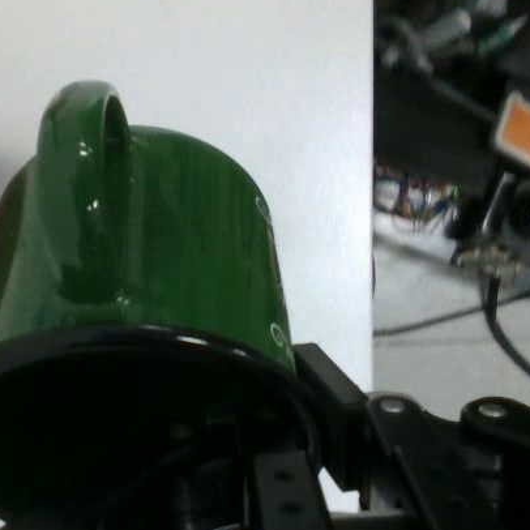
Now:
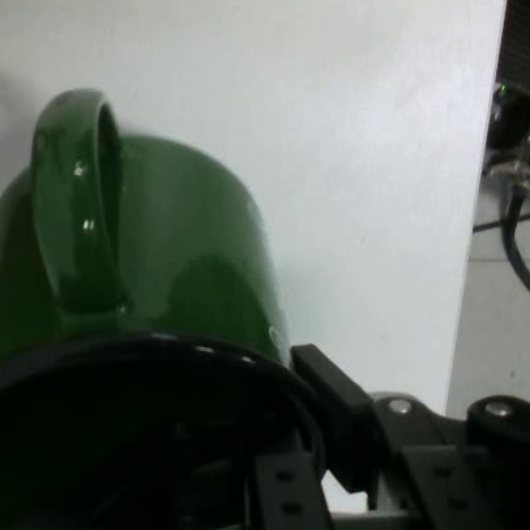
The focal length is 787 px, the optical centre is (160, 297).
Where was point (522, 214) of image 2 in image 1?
[501, 298]
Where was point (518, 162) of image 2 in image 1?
[478, 250]
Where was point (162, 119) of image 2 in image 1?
hidden
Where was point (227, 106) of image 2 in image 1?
hidden
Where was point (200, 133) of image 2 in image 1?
hidden
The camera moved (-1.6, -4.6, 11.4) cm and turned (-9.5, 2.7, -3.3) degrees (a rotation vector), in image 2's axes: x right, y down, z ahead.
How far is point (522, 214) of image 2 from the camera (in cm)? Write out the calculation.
Match in image 1: (501, 298)
Lens distortion: small
With the camera's turn undone = (501, 298) rotated by (9.5, -2.7, 3.3) degrees = (464, 186)
Shift in x = 464 - 522 = -58 px
Pixels from centre = 464 - 160 = 304 px
Depth = (focal length · move right - pixels from centre · move ahead) / shift = (787 · (-1.6) - 304 · 11.4) / (-58) = (-1259.2 - 3465.6) / (-58) = -4724.8 / (-58) = 81.5 cm
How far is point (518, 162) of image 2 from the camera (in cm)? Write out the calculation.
Match in image 1: (478, 250)
Lens distortion: small
With the camera's turn undone = (478, 250) rotated by (9.5, -2.7, 3.3) degrees = (448, 136)
Shift in x = 448 - 518 = -70 px
Pixels from centre = 448 - 160 = 288 px
Depth = (focal length · move right - pixels from centre · move ahead) / shift = (787 · (-1.6) - 288 · 11.4) / (-70) = (-1259.2 - 3283.2) / (-70) = -4542.4 / (-70) = 64.9 cm
